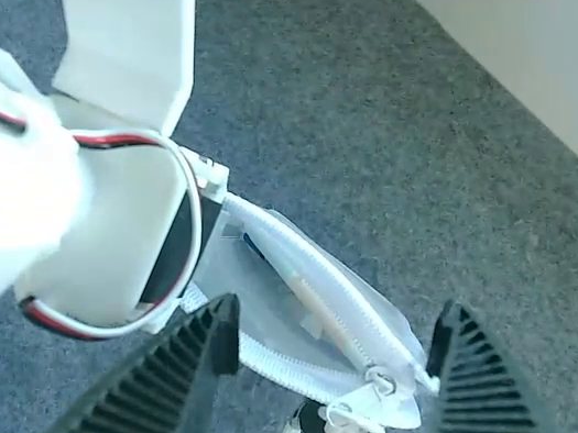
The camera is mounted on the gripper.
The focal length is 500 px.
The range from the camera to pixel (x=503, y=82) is 49 cm.
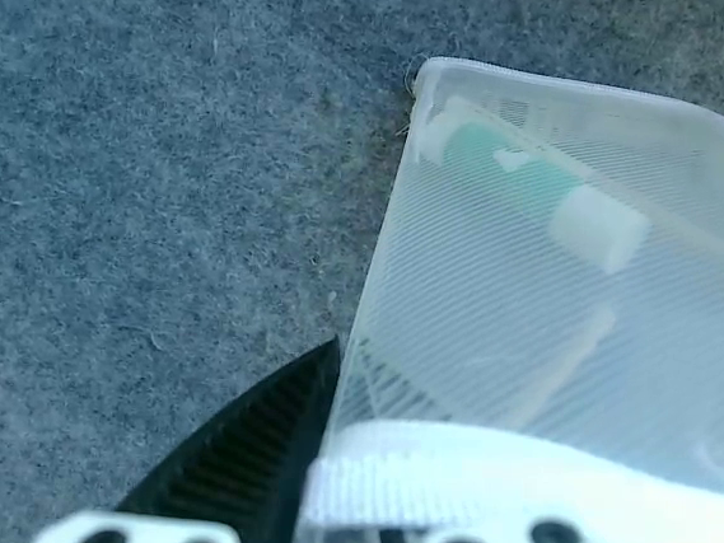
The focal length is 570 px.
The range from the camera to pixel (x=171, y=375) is 26 cm.
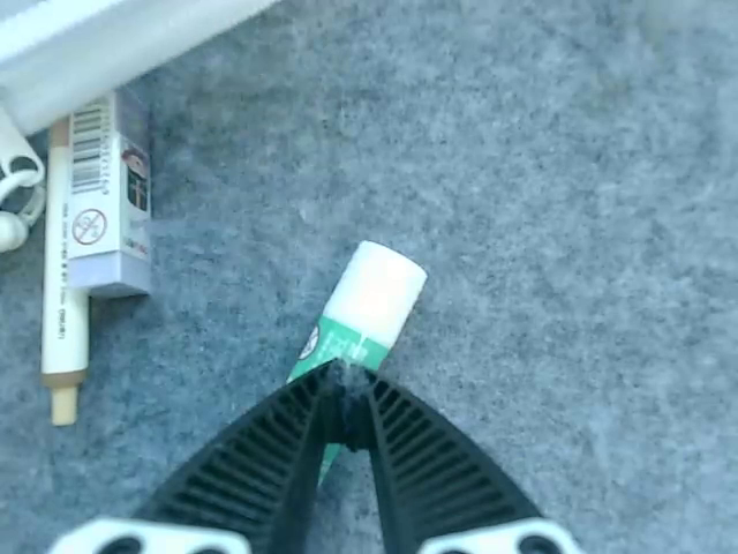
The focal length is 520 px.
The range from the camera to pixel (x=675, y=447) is 13 cm.
